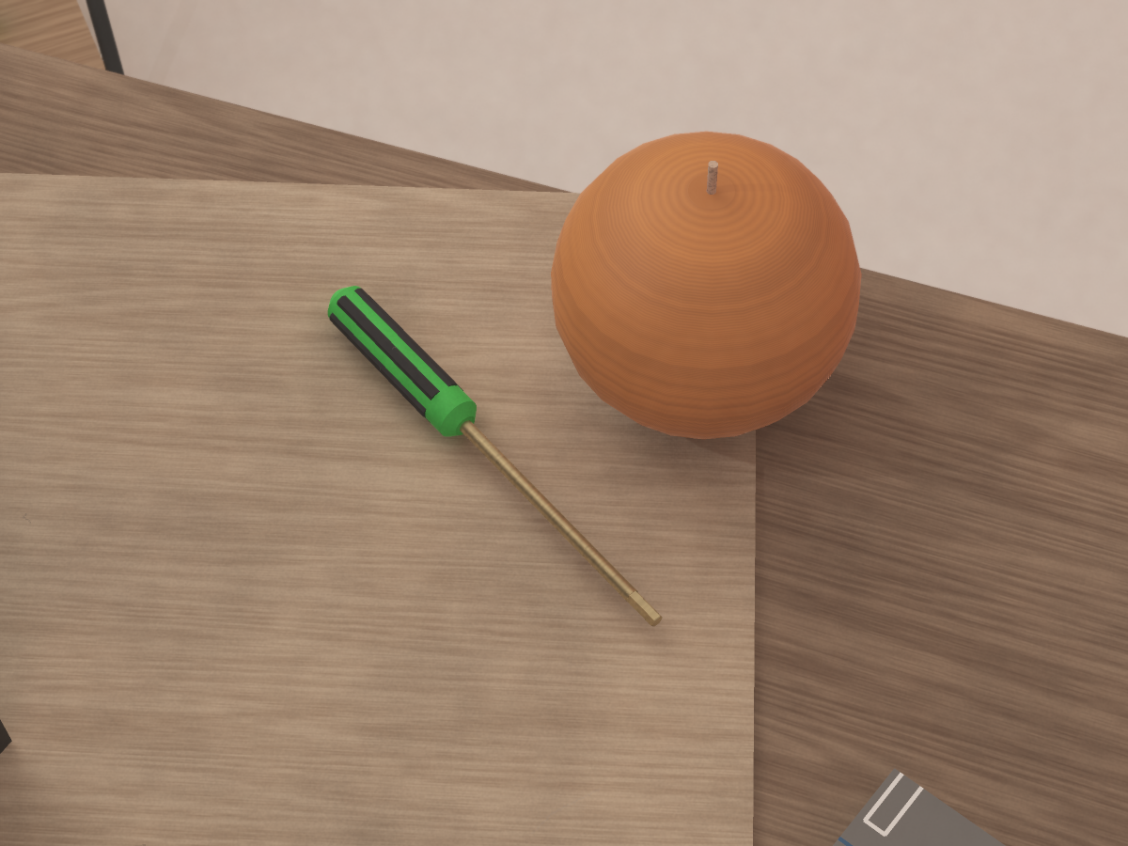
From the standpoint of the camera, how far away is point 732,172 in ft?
1.703

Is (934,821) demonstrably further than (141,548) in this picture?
No

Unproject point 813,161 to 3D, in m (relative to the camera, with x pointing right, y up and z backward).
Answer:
(0.215, 0.226, -1.731)

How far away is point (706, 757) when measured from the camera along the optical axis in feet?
1.670

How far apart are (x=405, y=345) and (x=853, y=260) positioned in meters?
0.129

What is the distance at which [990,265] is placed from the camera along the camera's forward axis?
5.453 feet

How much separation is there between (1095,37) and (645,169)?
4.576 ft

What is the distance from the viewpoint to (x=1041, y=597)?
1.759 feet

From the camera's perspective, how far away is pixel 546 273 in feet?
1.967

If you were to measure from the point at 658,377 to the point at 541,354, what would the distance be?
0.238 ft

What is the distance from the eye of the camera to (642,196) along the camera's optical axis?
517 mm

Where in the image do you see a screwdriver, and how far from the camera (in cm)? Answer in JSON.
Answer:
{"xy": [453, 414], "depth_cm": 55.6}

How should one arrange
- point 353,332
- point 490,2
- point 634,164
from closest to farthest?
point 634,164
point 353,332
point 490,2

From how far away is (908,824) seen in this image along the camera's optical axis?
0.488 m

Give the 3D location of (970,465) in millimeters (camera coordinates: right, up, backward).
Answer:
(114, -12, -560)

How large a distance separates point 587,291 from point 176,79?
4.445ft

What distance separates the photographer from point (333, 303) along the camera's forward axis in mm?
580

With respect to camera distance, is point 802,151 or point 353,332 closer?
point 353,332
